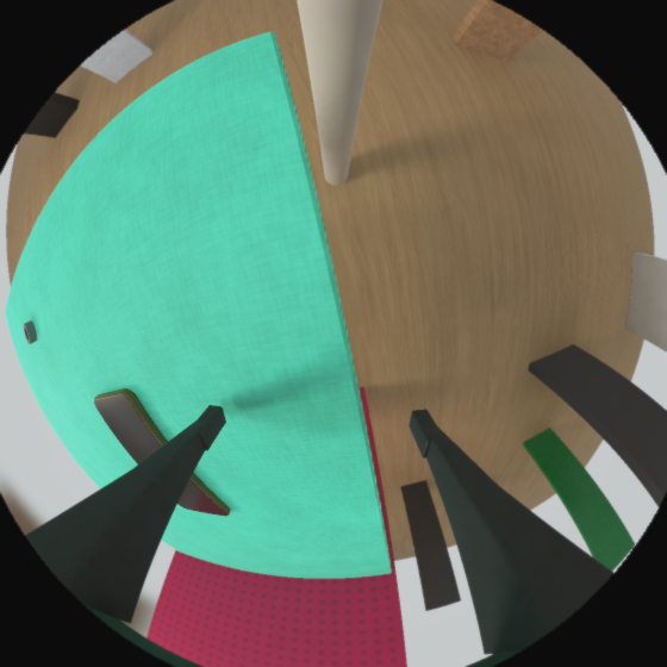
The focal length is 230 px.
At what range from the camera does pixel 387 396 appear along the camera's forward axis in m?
1.10

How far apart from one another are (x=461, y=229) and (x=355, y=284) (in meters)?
0.54

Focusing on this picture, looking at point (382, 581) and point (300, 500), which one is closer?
point (300, 500)

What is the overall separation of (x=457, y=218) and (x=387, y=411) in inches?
39.23

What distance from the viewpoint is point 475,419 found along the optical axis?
1.19 meters

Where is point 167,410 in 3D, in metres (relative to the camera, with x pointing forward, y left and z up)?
(0.122, 0.113, -0.052)

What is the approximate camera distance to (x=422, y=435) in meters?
0.09

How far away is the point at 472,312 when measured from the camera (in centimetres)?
94.6

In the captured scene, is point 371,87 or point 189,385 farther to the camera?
point 371,87

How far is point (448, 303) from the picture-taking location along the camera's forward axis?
0.93 meters

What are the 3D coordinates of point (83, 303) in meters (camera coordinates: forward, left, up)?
(0.094, 0.181, 0.022)

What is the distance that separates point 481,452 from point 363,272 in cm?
157.0

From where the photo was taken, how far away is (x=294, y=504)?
156 mm

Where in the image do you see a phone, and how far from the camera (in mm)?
(145, 441), 126 mm

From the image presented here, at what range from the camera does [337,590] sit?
0.28 metres

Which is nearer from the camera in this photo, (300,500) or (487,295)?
(300,500)

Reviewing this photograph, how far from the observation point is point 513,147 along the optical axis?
24.58 inches

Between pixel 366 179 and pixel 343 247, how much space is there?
0.30m
